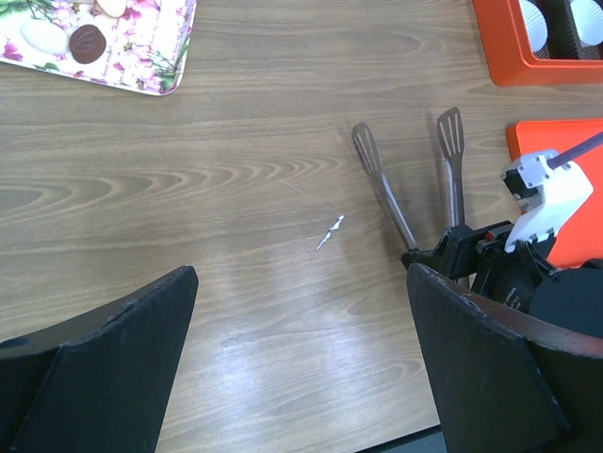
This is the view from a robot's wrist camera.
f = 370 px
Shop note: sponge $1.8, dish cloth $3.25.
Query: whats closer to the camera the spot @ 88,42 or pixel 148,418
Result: Pixel 148,418.
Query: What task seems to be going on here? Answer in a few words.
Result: Handling kitchen utensils with a gripper
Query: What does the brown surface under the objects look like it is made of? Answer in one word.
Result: Wood
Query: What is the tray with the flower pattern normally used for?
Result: It is normally used for holding or serving food and other small items.
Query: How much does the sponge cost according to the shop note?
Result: The sponge costs $1.8.
